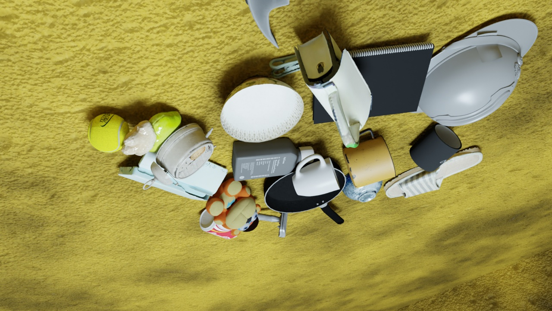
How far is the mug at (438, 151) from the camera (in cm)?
94.3
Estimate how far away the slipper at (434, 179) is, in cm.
108.3
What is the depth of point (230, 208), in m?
0.893
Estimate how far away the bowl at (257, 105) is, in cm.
69.1
